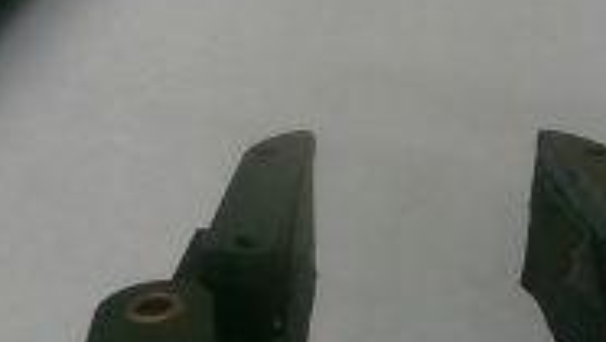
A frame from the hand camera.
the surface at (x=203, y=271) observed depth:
7.4 cm
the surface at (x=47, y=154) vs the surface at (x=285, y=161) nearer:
The surface at (x=285, y=161)
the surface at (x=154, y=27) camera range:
22.2 cm
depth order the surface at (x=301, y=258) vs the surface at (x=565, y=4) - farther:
The surface at (x=565, y=4)
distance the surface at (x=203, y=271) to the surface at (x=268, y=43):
14.3 cm
